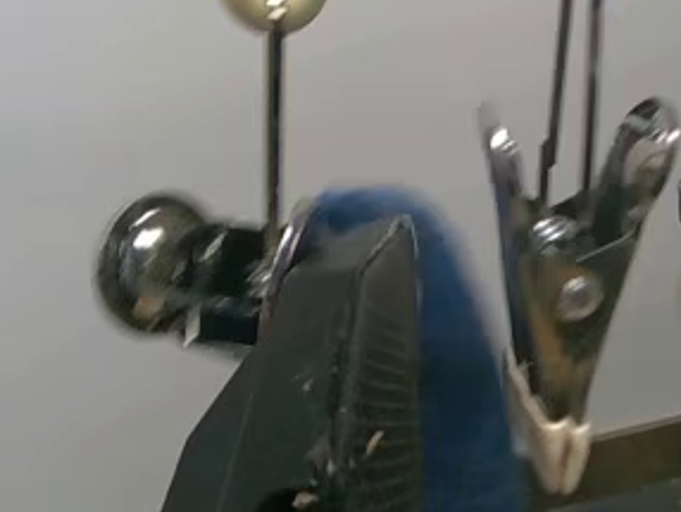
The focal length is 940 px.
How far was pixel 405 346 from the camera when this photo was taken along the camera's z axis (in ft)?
0.313

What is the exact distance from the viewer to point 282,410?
75 mm

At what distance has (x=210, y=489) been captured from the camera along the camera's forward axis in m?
0.071

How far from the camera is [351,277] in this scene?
88 mm

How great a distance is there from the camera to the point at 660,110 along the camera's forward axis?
12.8 centimetres

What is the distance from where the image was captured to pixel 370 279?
8.9cm

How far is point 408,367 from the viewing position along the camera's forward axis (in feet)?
0.312
